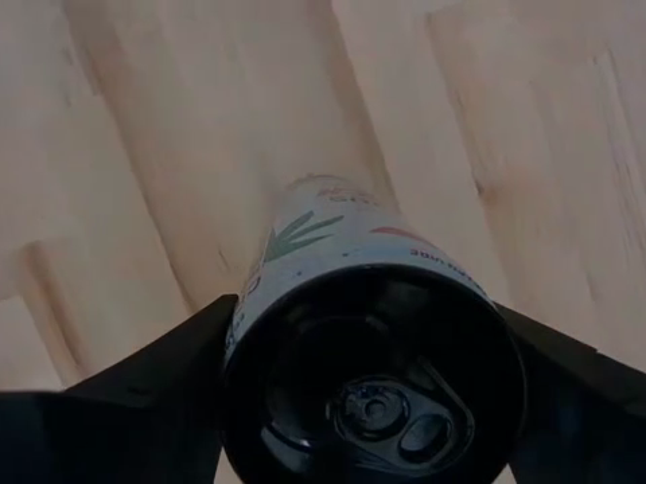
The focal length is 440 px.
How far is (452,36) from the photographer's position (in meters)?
0.248

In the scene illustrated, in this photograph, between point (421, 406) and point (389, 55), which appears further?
point (389, 55)

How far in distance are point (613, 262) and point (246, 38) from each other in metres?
0.255

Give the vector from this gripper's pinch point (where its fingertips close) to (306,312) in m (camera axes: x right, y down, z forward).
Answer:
(-0.014, -0.007, -0.030)

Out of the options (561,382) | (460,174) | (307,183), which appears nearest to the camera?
(561,382)

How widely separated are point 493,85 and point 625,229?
0.119 metres

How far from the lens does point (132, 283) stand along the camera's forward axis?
261mm

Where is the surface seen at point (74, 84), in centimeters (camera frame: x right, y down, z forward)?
(-14.2, -9.0, 24.9)

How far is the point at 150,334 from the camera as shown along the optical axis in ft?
0.868

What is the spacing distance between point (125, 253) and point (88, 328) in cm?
5.3

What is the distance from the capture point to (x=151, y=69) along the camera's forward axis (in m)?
0.248

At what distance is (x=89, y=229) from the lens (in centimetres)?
25.8

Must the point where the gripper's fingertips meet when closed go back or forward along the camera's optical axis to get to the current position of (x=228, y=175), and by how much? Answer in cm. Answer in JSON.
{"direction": "forward", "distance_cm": 14.6}

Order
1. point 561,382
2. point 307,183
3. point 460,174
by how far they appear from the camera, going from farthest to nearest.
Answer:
point 460,174, point 307,183, point 561,382

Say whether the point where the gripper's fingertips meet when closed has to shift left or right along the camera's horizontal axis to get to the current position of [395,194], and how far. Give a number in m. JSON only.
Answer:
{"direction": "right", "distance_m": 0.032}

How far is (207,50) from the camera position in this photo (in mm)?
247

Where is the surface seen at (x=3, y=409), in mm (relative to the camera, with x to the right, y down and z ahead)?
(-26, 14, 35)

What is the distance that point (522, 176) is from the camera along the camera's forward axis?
0.842 ft

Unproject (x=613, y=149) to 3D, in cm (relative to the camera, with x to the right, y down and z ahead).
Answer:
(17.2, -5.5, 25.6)

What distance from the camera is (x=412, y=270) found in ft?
0.258

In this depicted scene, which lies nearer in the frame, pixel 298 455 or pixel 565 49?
pixel 298 455

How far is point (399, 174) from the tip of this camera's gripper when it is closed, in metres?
0.162

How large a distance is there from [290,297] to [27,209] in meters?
0.247

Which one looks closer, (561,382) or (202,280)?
(561,382)

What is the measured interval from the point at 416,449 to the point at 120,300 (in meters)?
0.227

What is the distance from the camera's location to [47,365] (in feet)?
0.873

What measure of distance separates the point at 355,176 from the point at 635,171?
0.168m
